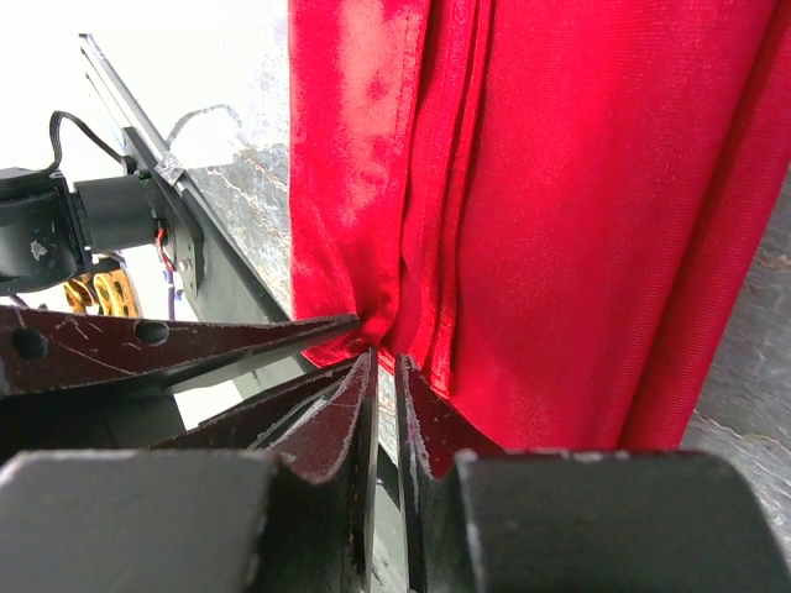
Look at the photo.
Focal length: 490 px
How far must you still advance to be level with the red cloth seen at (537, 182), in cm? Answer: 2.0 centimeters
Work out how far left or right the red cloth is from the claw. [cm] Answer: 3.8 centimeters to the right
